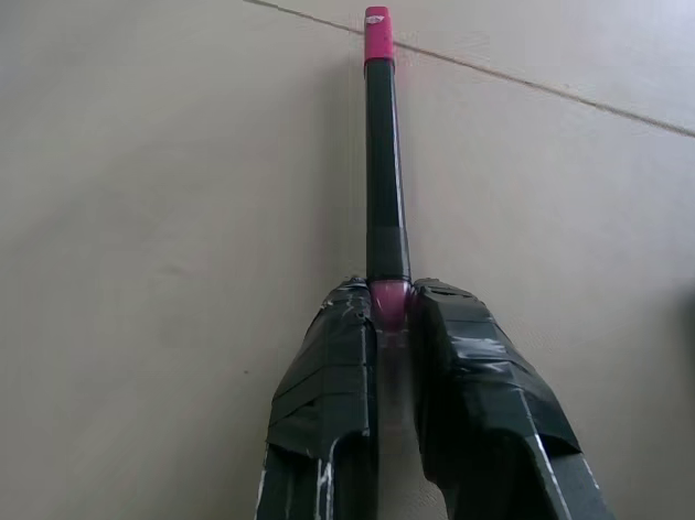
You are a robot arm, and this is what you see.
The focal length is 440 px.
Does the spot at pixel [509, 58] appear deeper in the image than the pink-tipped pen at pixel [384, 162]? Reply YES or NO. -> YES
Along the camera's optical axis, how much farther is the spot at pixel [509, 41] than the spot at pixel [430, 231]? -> approximately 4.5 cm
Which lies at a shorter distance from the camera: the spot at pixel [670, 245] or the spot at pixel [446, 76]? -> the spot at pixel [670, 245]
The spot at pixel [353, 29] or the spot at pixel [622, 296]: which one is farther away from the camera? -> the spot at pixel [353, 29]
